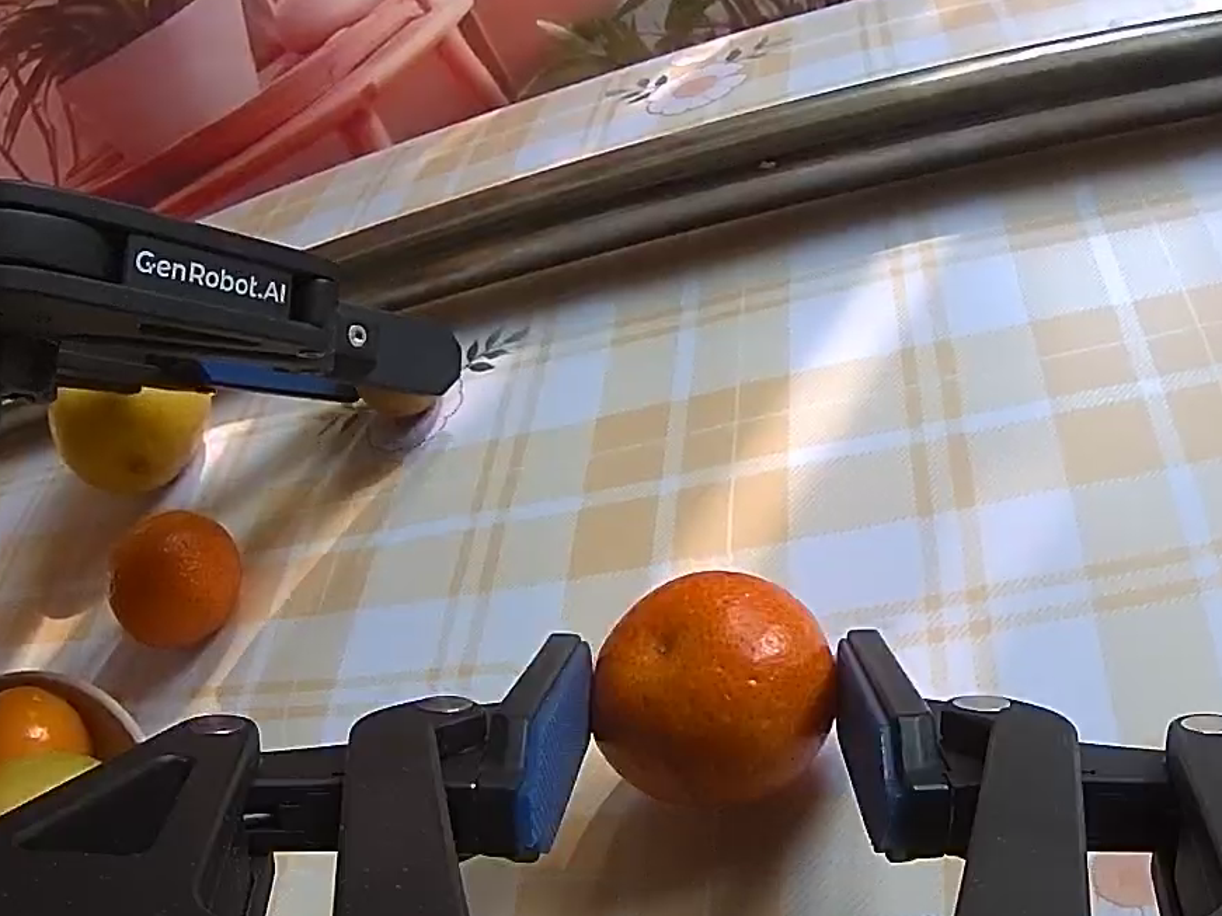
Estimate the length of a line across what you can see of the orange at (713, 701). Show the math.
True size ~ 3.1 cm
Edge pixels: (713, 570), (713, 805)
Size in the image = 805 - 570 = 235 px
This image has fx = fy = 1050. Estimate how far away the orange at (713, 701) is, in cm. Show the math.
Distance from the camera = focal length * true size / size in the image = 1050 * 3.1 / 235 = 13.9 cm
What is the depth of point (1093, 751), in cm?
8.9
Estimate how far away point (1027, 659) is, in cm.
17.1
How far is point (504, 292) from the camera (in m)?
0.311
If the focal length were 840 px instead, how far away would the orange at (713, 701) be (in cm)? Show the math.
Distance from the camera = focal length * true size / size in the image = 840 * 3.1 / 235 = 11.1 cm
